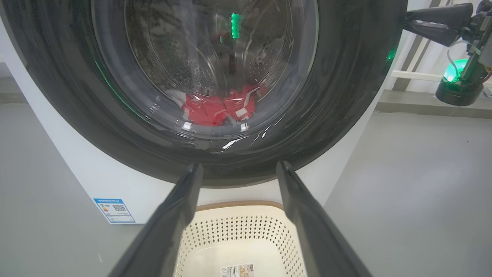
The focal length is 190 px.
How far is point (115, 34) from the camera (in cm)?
25.9
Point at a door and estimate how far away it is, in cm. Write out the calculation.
Pixel: (346, 96)
Edge pixels: (43, 93), (376, 93)
Size in pixels = 376 − 43 = 333 px
True size ≈ 45.0 cm
Depth = focal length × true size ÷ size in pixels = 190 × 45.0 ÷ 333 = 25.7 cm
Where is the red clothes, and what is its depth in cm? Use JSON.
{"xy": [218, 109], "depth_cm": 37.6}
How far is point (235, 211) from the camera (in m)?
0.44
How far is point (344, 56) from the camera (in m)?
0.24
